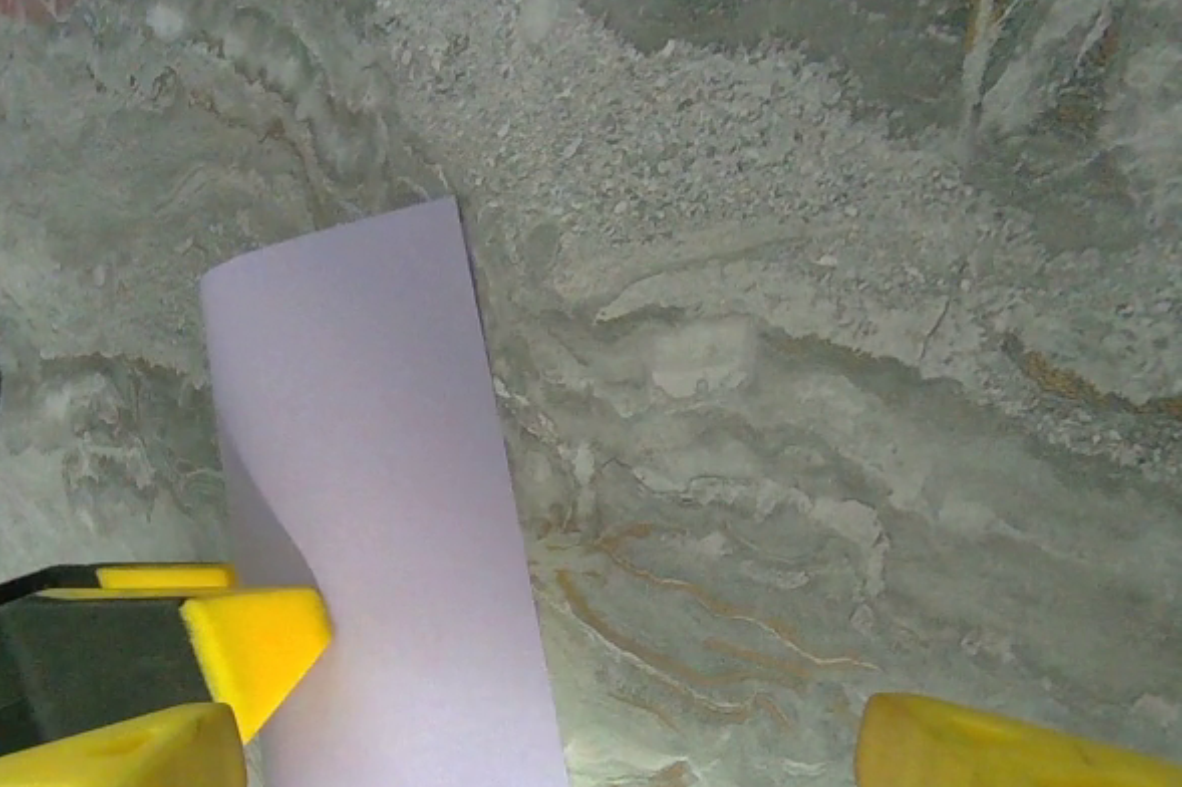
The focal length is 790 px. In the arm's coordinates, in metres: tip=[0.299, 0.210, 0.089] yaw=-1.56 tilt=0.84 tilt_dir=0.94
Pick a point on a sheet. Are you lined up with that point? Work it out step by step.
Sheet: at (380, 563)
Spot straight below the gripper: (806, 630)
Offset right in the picture ≈ -0.122 m
Offset up in the picture ≈ 0.004 m
Picture right, in the arm's axes = (cos(yaw), sin(yaw)) = (cos(-1.56), sin(-1.56)) = (0.011, -1.000)
Picture up, in the arm's axes = (-sin(yaw), cos(yaw)) = (1.000, 0.011)
Move = offset right × picture right + offset up × picture up = -0.122 × (0.011, -1.000) + 0.004 × (1.000, 0.011) = (0.003, 0.122) m
Goal = tip + move = (0.299, 0.210) + (0.003, 0.122) = (0.302, 0.332) m
Distance to move = √(0.003² + 0.122²) = 0.122 m
Lined up (within 0.02 m)? 0.122 ≥ 0.02, so no
